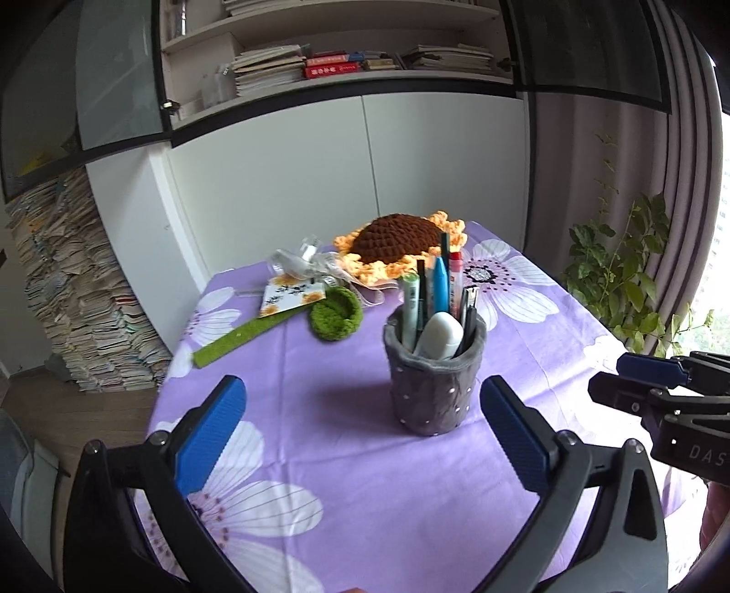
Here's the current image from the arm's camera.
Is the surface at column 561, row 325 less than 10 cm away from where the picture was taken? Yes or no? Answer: no
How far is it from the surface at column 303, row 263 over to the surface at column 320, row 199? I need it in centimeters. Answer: approx. 37.7 cm
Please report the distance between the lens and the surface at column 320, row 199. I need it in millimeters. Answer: approx. 695 mm
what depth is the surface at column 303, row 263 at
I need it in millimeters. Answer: approx. 384 mm
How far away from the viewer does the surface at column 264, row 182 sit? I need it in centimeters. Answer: approx. 63.5 cm
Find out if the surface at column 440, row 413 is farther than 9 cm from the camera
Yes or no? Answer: yes
